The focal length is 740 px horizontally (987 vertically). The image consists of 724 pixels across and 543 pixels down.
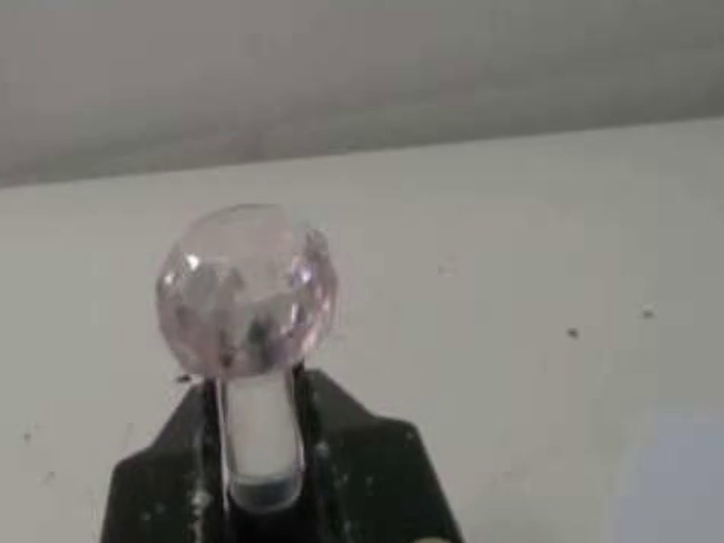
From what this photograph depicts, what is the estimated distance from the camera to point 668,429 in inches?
7.21

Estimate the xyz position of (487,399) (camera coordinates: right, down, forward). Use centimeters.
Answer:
(3.2, 2.6, 20.4)

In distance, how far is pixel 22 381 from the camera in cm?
25.8

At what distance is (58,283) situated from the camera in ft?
1.08

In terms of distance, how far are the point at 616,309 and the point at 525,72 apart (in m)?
0.20

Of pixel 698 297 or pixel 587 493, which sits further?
pixel 698 297

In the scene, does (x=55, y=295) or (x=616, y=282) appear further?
(x=55, y=295)

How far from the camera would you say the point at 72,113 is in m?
0.49

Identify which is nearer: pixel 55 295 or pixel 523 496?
pixel 523 496

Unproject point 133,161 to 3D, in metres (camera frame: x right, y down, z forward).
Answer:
(-0.153, -0.055, 0.478)

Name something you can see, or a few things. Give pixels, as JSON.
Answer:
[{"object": "stamp", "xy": [247, 330]}]

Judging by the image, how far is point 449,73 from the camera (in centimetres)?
42.1

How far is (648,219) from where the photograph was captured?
0.28 m

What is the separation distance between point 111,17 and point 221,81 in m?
0.08

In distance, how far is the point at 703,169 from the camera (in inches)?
12.01

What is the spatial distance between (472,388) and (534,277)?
5.5cm

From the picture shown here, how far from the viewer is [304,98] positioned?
437 mm

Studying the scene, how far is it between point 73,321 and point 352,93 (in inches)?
7.88
